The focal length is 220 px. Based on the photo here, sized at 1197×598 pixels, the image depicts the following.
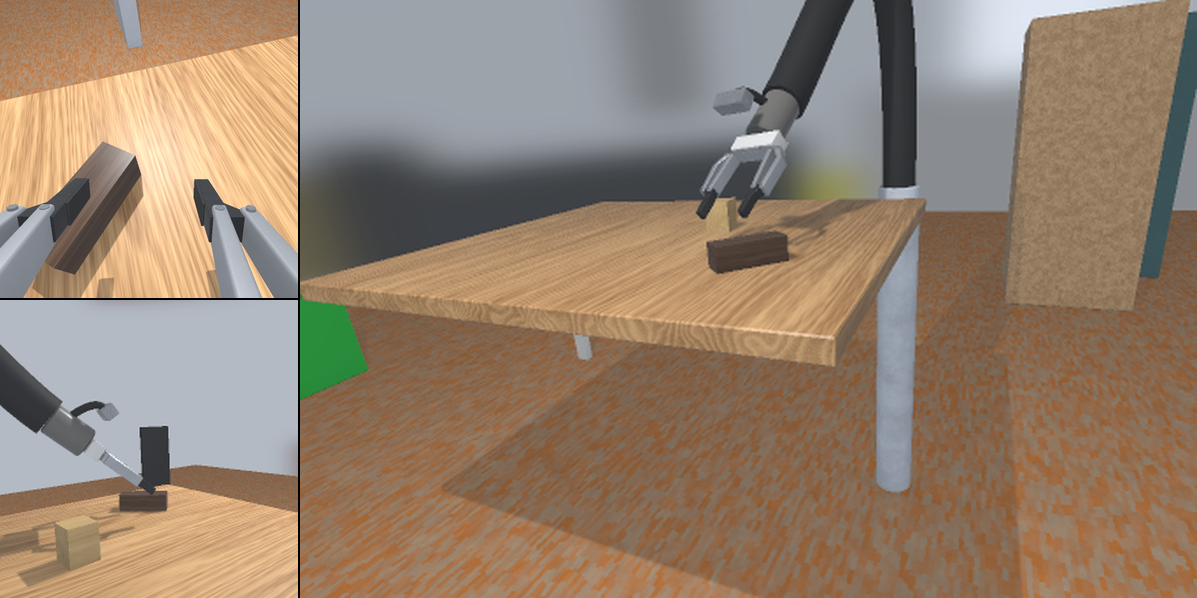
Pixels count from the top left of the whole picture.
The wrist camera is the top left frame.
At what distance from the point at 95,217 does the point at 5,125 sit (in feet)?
0.663

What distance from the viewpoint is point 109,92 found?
31.1cm

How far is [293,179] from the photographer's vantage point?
201mm

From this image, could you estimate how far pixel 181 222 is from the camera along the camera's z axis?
19.2 cm

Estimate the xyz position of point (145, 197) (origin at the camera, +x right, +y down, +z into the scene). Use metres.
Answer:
(-0.003, 0.047, 0.212)

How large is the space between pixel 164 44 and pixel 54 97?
172.6cm

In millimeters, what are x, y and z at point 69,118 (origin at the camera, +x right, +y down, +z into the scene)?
(-100, -39, 290)

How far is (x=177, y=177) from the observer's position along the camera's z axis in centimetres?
21.9

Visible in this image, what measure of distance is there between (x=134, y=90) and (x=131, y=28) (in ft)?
5.427

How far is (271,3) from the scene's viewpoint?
2.079 metres

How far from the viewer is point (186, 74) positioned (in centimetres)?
31.7

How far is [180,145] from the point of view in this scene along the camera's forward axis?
24.2cm

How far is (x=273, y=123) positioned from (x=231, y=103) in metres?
0.056

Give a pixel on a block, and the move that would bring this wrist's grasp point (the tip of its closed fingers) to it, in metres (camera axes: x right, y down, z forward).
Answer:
(103, 204), offset (-0.031, 0.018, 0.031)

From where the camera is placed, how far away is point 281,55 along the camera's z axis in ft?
1.042
